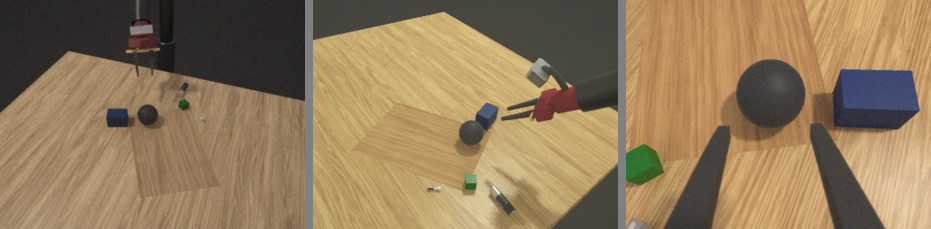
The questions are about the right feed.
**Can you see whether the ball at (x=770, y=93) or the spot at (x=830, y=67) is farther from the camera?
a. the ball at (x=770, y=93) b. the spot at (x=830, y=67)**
b

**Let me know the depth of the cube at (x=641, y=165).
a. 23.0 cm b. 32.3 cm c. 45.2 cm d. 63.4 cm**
a

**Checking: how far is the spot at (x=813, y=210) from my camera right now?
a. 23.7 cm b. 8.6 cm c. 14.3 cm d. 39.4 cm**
a

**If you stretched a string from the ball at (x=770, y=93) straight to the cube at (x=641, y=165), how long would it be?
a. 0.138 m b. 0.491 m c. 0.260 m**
a

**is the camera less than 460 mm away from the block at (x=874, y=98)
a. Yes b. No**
a

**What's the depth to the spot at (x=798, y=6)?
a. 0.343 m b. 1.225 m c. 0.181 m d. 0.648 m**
a

